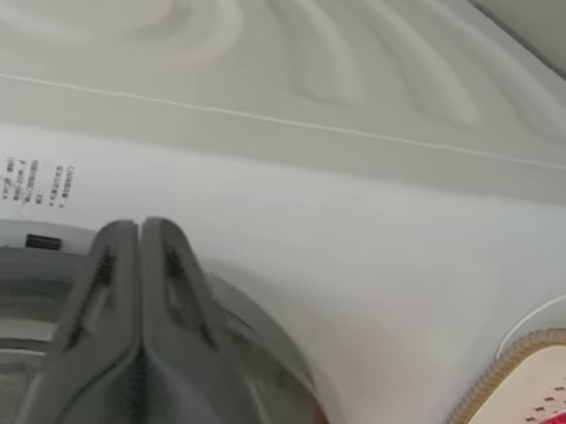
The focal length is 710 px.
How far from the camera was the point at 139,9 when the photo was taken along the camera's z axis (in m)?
0.50

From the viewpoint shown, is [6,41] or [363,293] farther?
[363,293]

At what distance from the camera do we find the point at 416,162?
470 mm

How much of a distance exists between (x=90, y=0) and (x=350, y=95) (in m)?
0.20

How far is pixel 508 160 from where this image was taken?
1.665ft

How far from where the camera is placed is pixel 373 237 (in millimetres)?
476

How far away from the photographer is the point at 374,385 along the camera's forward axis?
0.57 meters

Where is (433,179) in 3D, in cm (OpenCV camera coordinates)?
(9.0, -2.0, 46.4)

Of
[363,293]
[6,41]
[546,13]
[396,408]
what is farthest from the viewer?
[546,13]

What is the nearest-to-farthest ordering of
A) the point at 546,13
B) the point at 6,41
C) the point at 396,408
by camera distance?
the point at 6,41, the point at 396,408, the point at 546,13

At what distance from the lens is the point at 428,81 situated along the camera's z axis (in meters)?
0.55

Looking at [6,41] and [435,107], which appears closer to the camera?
[6,41]

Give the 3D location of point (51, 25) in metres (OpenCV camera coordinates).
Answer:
(-0.150, -0.122, 0.439)

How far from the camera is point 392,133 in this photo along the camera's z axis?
0.48m

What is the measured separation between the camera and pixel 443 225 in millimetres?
480

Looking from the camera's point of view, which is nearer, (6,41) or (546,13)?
(6,41)

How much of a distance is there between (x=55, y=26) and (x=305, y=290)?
0.24 m

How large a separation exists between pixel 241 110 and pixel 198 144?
0.142ft

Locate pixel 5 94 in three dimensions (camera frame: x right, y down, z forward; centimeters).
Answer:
(-15.8, -6.6, 38.2)

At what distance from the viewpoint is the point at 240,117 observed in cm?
43.8

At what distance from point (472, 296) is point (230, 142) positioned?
8.24 inches

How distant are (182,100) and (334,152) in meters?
0.10

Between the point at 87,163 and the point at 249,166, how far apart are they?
0.311 ft
